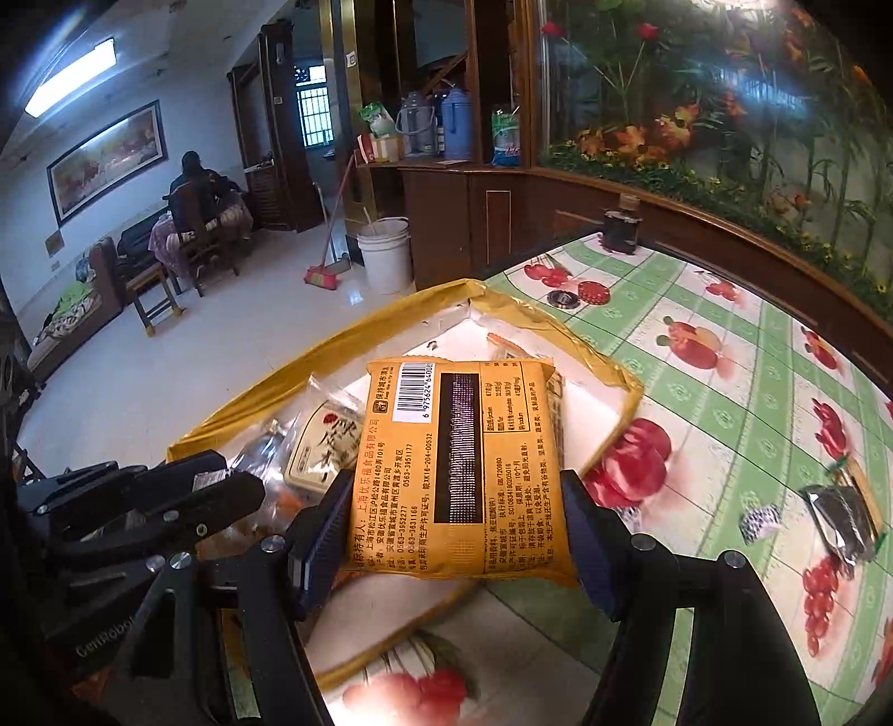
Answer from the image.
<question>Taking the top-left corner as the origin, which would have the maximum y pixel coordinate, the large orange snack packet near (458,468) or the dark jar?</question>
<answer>the large orange snack packet</answer>
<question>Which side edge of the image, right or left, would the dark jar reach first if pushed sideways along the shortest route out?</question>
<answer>right</answer>
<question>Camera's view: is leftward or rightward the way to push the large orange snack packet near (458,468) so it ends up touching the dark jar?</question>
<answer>rightward</answer>
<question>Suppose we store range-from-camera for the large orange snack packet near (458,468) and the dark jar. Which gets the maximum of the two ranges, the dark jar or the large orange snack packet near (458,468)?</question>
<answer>the dark jar</answer>
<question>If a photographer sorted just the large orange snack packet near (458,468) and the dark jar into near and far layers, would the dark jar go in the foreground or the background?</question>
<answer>the background</answer>
